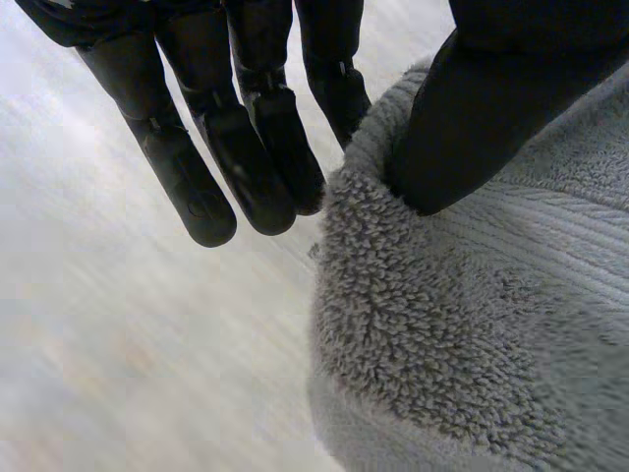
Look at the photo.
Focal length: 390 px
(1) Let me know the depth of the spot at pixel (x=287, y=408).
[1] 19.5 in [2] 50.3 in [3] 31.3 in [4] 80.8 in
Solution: 1
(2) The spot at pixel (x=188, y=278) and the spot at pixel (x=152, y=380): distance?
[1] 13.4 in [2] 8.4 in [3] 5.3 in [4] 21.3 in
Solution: 3
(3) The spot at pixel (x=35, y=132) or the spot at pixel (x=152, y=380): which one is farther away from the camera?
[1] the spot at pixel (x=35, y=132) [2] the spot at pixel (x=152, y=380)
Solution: 1
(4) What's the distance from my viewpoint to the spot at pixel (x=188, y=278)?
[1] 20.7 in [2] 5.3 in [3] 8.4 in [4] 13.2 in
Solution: 1
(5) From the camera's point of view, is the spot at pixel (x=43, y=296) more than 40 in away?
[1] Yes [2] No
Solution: 2
